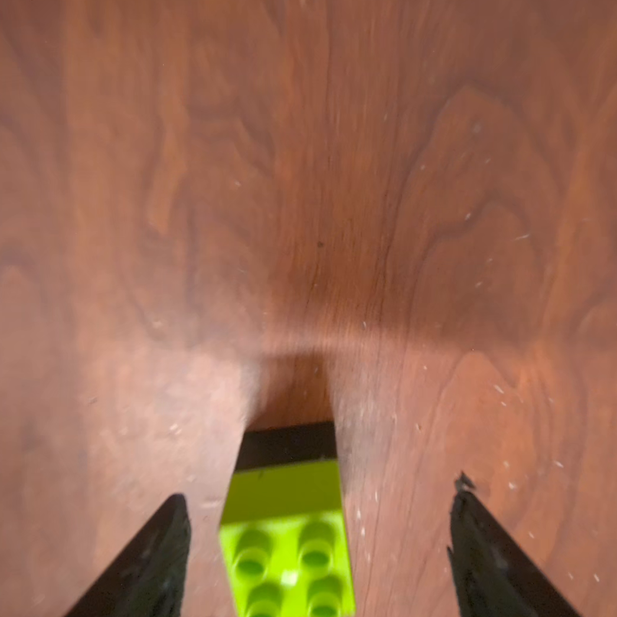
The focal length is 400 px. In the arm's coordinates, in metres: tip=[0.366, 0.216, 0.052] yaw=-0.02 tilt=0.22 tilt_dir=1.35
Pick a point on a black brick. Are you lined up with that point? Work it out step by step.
Black brick: pixel (287, 446)
Where the gripper would land: (332, 503)
Gap right in the picture: about -0.013 m
Gap up in the picture: about -0.001 m
Picture right, in the arm's axes = (cos(yaw), sin(yaw)) = (cos(-0.02), sin(-0.02)) = (1.000, -0.020)
Picture up, in the arm's axes = (-sin(yaw), cos(yaw)) = (0.020, 1.000)
Move = gap right * picture right + gap up * picture up = -0.013 * (1.000, -0.020) + (-0.001) * (0.020, 1.000) = (-0.013, -0.001) m
Goal = tip + move = (0.366, 0.216) + (-0.013, -0.001) = (0.353, 0.215) m
Length of the move = sqrt((-0.013)^2 + (-0.001)^2) = 0.013 m
Lined up (within 0.02 m)? 0.013 < 0.02, so yes
